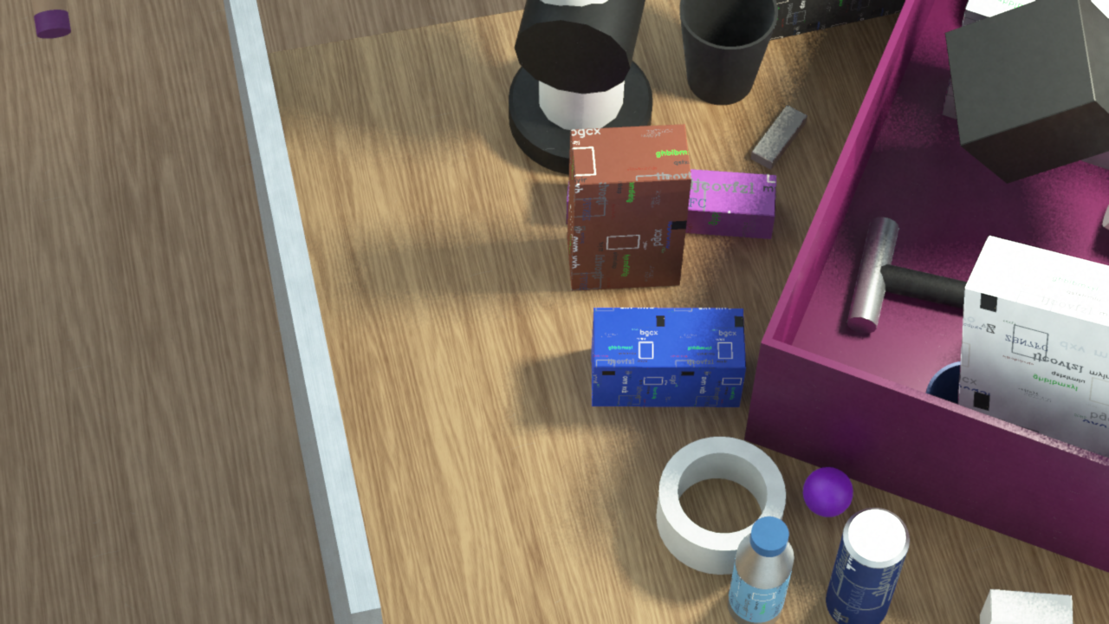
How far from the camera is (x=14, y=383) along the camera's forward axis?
300.0cm

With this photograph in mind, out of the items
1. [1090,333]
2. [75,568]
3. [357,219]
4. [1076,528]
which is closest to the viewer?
[1090,333]

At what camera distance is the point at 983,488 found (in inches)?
78.04

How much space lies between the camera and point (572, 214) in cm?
207.6

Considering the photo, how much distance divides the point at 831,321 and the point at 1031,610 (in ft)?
1.112

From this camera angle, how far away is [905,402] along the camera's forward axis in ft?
6.295

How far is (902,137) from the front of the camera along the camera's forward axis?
2.242m

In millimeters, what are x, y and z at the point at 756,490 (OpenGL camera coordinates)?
(174, -153, -2035)

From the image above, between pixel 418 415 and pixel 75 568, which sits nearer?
pixel 418 415

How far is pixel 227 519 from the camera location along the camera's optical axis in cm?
290.6

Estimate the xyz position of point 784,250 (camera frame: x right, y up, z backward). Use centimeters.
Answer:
(21.2, 5.7, -217.9)

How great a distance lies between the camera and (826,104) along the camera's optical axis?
226.4cm

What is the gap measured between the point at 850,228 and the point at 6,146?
1.429 meters

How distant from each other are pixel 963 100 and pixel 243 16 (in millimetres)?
622

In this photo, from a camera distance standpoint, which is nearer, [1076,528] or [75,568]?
[1076,528]

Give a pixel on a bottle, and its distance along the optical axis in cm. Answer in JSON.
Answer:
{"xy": [761, 573], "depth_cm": 189.7}

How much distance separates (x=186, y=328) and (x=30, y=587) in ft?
1.303

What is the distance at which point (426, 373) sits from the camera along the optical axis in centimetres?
210.8
